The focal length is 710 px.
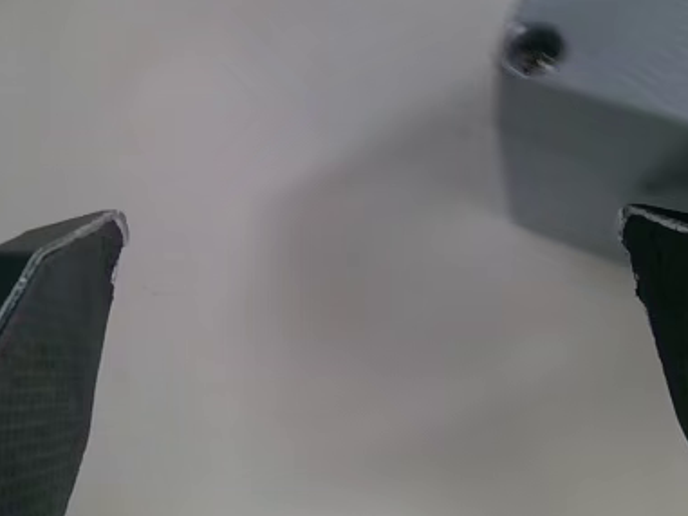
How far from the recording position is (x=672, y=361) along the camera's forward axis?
0.090 m

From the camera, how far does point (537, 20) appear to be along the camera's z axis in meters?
0.088

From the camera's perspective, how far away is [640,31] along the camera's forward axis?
0.275 feet

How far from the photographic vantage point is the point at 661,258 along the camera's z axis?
0.300ft

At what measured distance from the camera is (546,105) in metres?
0.091

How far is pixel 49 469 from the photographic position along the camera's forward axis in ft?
0.244

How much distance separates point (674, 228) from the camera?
9.0 centimetres

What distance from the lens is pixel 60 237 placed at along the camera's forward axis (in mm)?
82

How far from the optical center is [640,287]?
0.099 m
